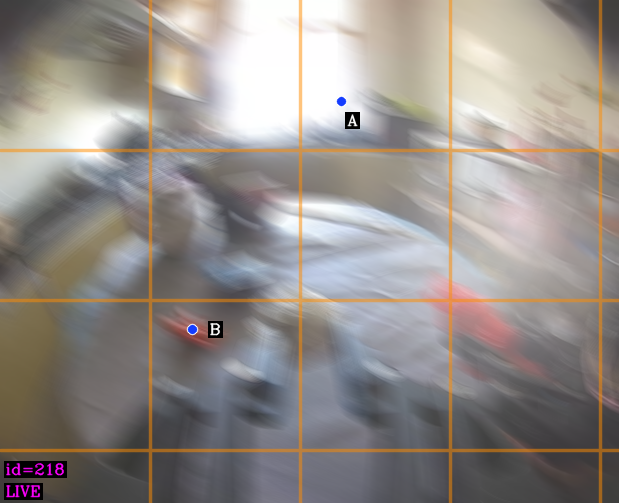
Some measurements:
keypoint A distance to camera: 1789 millimeters
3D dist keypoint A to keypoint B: 2235 millimeters
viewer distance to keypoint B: 277 millimeters
